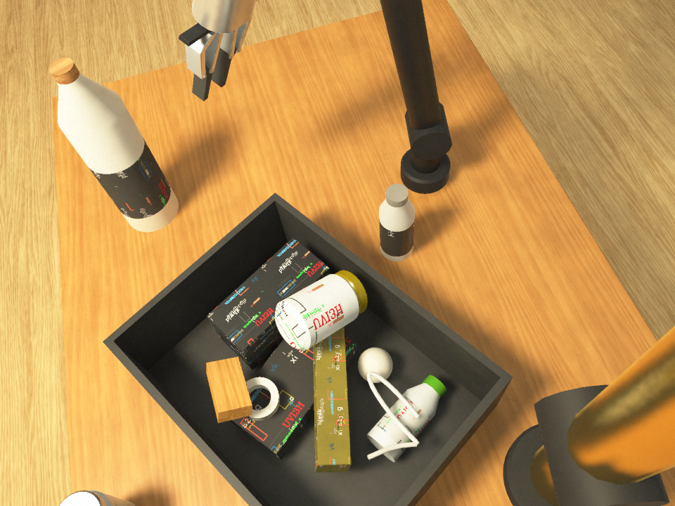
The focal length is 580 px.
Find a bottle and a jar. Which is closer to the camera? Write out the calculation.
Bottle: pixel (396, 223), depth ≈ 79.9 cm
Jar: pixel (320, 309), depth ≈ 68.7 cm
Compare the depths: 68.7 < 79.9
Answer: jar
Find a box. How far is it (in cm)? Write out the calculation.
Pixel: (259, 301)
Edges: (227, 345), (316, 256)
Apparent size = √((316 - 227)² + (345 - 256)²) = 126 px
True size ≈ 16.6 cm
Distance from the camera = focal length · true size / apparent size = 580 · 16.6 / 126 = 76.4 cm
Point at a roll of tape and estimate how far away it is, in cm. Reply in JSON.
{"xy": [273, 398], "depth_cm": 73.5}
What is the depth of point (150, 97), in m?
1.109
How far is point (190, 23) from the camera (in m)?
2.228
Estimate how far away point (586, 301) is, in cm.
83.0
